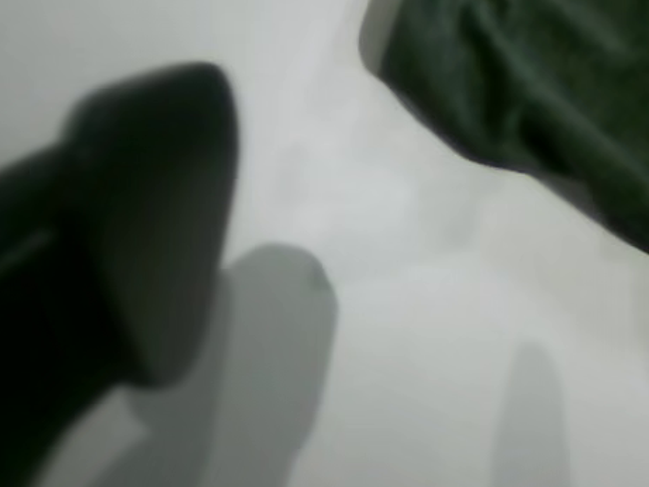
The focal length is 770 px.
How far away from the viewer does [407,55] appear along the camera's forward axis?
0.195m

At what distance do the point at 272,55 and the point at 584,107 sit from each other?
8.7cm

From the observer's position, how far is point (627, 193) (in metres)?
0.204

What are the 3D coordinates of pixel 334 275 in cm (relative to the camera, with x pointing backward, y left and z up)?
(-18.7, -0.3, -0.7)

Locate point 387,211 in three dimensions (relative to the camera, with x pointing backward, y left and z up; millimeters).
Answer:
(-192, -16, 8)

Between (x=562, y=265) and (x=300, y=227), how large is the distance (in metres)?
0.073

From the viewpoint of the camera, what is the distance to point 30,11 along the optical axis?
0.176 m

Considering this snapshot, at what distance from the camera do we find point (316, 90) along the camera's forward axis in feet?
0.624

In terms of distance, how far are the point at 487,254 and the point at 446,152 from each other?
2.9 centimetres

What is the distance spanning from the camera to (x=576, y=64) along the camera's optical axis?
0.675ft

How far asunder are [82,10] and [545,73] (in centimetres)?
11.5

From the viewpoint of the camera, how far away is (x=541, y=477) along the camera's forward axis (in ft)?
0.646

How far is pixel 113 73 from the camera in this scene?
17.9 centimetres

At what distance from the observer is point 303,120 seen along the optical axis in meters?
0.189

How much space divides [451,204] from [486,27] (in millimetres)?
49

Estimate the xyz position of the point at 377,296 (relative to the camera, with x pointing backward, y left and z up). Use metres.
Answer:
(-0.190, -0.014, -0.012)

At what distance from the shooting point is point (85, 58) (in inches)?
7.01

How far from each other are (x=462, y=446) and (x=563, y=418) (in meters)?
0.030
